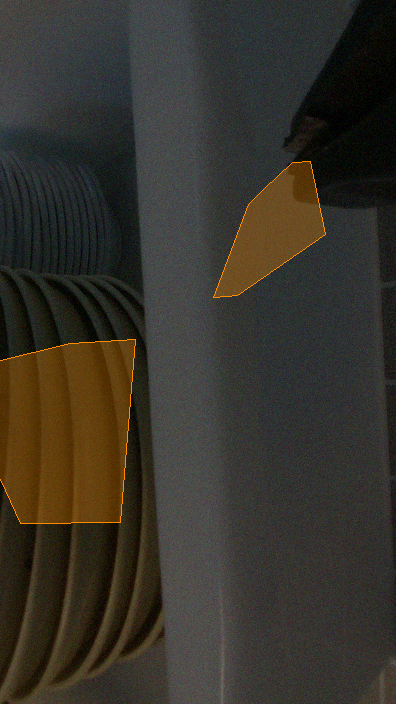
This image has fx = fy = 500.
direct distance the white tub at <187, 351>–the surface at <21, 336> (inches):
4
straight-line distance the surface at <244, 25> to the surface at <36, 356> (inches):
5
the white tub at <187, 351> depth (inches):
5
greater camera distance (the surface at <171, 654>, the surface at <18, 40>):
surface at <18, 40>
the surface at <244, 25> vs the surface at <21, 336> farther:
surface at <21, 336>
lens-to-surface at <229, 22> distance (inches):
5
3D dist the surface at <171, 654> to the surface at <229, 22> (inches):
7
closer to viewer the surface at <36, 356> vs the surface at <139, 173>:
surface at <139, 173>
